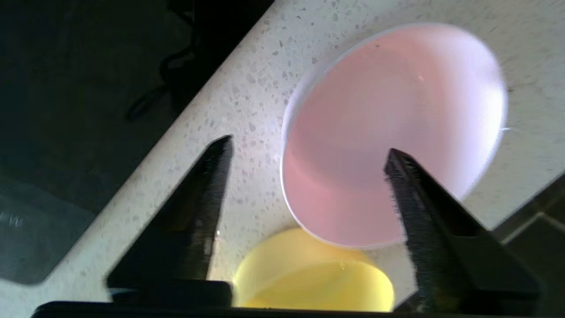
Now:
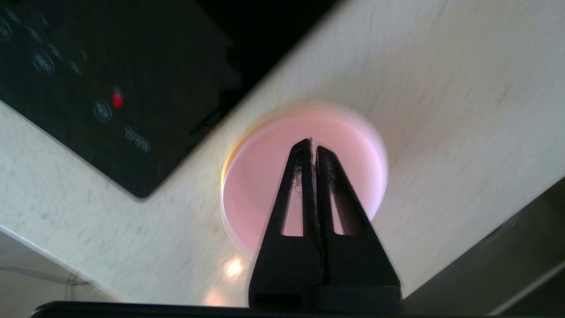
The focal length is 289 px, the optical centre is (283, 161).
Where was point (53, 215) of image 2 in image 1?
out of view
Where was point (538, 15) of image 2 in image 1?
out of view
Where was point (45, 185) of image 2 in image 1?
out of view
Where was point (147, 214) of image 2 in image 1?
[52, 294]
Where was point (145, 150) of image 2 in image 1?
[17, 226]
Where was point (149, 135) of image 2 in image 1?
[16, 205]
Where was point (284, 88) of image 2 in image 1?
[216, 113]
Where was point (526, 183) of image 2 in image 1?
[523, 187]
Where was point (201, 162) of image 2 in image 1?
[112, 223]
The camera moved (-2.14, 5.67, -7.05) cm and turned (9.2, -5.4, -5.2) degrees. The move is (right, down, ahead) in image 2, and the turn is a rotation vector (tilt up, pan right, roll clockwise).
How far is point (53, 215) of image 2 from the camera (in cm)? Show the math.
Same point in image 1: out of view, so can't triangulate
Depth ≈ 24.7 cm
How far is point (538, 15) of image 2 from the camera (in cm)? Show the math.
Same point in image 1: out of view, so can't triangulate
Depth ≈ 23.4 cm
